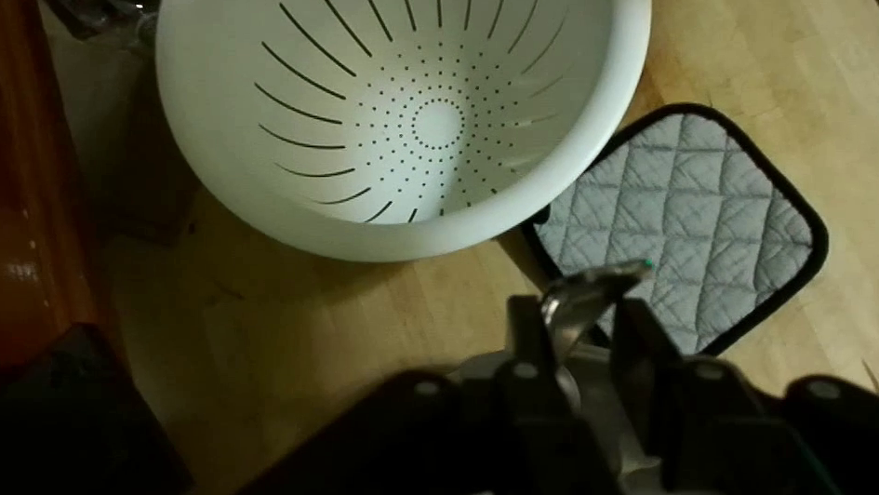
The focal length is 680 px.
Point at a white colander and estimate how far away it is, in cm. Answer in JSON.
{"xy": [400, 73], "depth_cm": 50.9}
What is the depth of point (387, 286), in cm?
49.6
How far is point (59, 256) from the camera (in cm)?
37.1
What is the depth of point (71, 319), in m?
0.363
